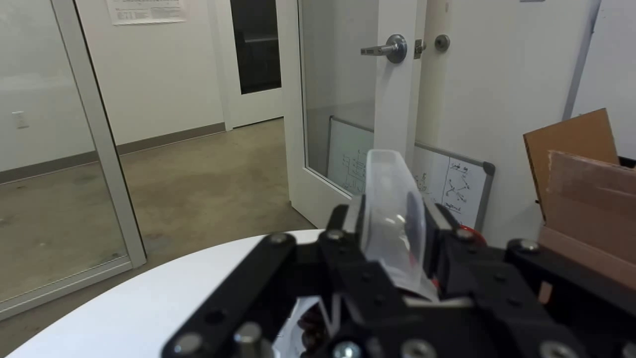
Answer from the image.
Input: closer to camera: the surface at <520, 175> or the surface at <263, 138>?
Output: The surface at <520, 175>.
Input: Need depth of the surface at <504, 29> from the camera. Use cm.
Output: Approximately 96.5 cm.
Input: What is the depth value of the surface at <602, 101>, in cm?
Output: Approximately 84.7 cm.
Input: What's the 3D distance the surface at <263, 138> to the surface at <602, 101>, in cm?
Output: Approximately 243.9 cm.
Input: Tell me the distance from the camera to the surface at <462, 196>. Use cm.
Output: Approximately 122.0 cm.
